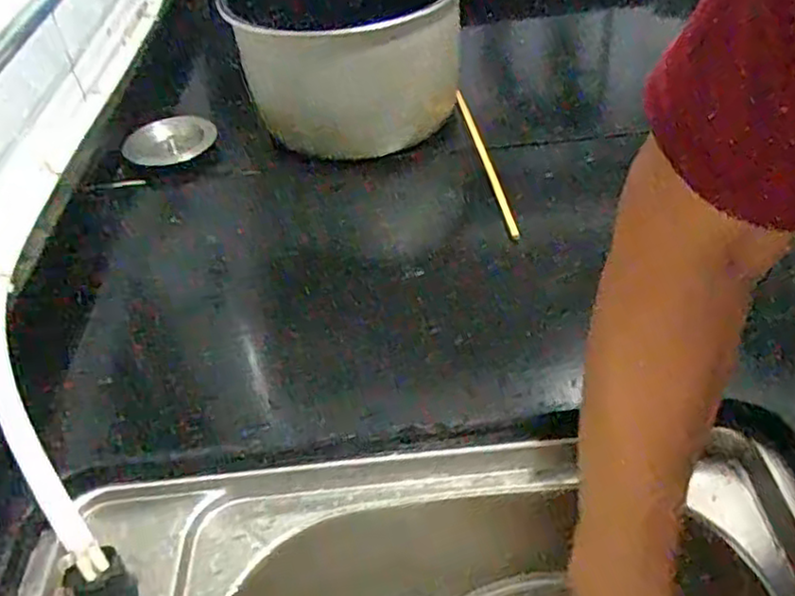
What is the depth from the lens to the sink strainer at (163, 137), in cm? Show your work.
Edge pixels: (121, 153), (217, 130)
True span across the line of sight ≈ 9.4 cm
Span in pixels = √((217 - 121)² + (153 - 130)²) = 99 px
Focal length ≈ 710 px
Depth = focal length · true span / span in pixels = 710 · 9.4 / 99 = 67.4 cm
